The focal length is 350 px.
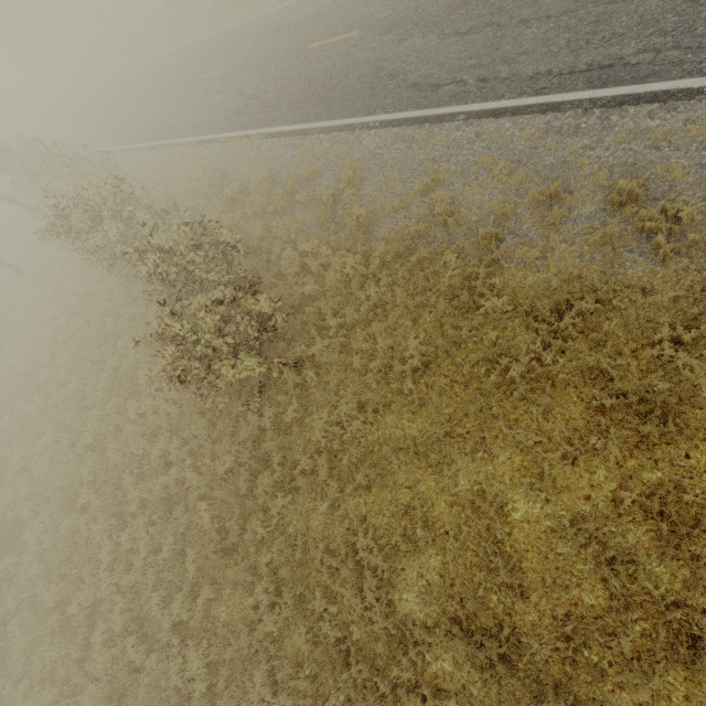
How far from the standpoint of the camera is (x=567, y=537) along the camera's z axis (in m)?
4.54

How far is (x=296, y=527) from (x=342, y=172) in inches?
333

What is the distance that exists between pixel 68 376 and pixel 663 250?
17050 mm

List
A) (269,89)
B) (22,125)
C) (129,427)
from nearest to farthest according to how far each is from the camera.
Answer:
1. (129,427)
2. (269,89)
3. (22,125)

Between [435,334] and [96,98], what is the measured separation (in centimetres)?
3237

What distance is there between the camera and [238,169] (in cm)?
1266

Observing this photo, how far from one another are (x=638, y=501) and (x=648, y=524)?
31 centimetres

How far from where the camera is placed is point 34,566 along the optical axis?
385 inches

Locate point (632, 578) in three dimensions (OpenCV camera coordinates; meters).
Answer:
(3.61, 2.91, 4.55)

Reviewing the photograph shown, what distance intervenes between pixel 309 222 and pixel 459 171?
409 centimetres

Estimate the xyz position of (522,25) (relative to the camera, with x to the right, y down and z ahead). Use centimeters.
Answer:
(396, -764, 825)

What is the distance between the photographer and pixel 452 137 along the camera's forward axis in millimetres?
8406

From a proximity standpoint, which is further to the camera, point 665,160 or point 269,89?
point 269,89

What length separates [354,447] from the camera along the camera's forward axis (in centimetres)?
671

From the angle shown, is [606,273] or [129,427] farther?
[129,427]

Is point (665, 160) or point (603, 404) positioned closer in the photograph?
point (603, 404)

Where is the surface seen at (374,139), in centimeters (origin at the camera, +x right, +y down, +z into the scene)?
(59, -587, 970)

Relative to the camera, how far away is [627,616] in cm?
422

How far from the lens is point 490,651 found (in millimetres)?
4562

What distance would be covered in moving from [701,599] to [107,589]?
10.9 metres

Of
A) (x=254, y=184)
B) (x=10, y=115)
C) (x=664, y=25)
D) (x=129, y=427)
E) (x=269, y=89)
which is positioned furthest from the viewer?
(x=10, y=115)

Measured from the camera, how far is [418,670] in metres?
5.25

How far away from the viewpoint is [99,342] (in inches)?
503
